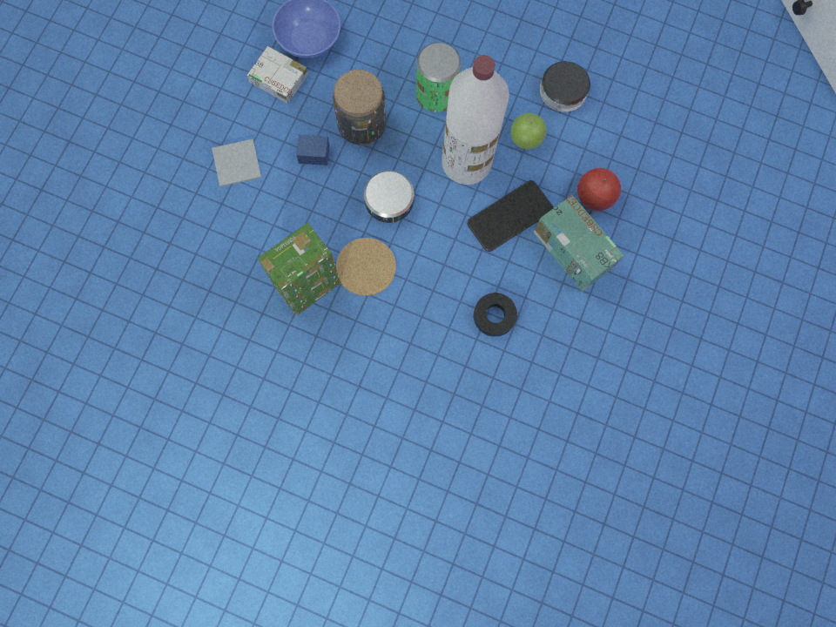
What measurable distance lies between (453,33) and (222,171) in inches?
19.24

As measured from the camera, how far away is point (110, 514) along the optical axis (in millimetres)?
1230

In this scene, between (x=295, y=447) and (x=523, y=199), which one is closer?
(x=295, y=447)

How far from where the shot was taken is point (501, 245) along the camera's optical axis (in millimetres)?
1344

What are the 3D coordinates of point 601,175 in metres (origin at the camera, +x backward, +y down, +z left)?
(-1.309, -0.229, -0.304)

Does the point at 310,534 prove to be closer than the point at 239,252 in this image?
Yes

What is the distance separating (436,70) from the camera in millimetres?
1300

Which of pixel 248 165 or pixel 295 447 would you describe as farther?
pixel 248 165

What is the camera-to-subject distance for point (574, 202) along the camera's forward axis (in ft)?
4.226

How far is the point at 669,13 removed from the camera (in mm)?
1459

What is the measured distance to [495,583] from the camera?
1216 mm

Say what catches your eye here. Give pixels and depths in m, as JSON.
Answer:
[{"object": "bottle", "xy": [474, 121], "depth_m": 1.148}, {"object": "coaster", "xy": [366, 266], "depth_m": 1.329}]

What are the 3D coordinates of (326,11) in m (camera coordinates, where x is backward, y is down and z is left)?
(-1.420, -0.543, 0.164)

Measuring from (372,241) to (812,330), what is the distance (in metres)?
0.752

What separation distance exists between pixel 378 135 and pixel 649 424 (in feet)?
2.187

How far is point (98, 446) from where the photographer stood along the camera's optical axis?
125.5 cm

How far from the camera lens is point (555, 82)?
138.2 cm

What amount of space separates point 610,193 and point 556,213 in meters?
0.103
